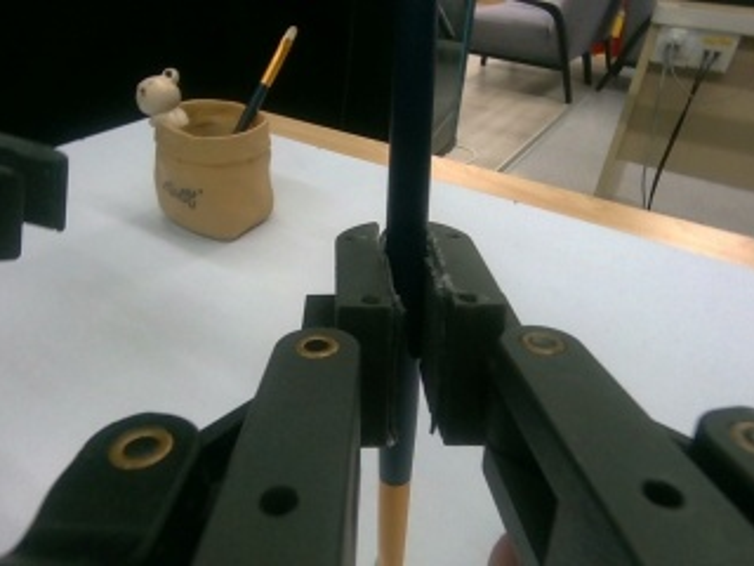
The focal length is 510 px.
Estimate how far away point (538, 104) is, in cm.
306.1
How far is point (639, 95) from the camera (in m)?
1.356
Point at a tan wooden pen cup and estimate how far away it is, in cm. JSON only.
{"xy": [210, 161], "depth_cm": 32.6}
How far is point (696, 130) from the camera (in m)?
1.323
